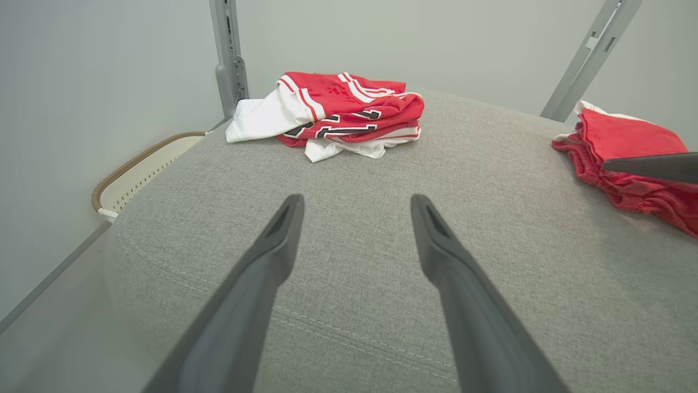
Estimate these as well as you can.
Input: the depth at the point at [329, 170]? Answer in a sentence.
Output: The depth of the point at [329, 170] is 11.0 in.
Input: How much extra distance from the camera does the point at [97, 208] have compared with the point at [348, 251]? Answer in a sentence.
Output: The depth offset of the point at [97, 208] relative to the point at [348, 251] is 8.8 in.
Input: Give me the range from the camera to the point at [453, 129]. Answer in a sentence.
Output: The camera is separated from the point at [453, 129] by 14.5 in.
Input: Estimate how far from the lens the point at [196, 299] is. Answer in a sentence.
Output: Seen from the camera, the point at [196, 299] lies at a depth of 8.1 in.
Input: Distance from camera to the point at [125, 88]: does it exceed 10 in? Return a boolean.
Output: true
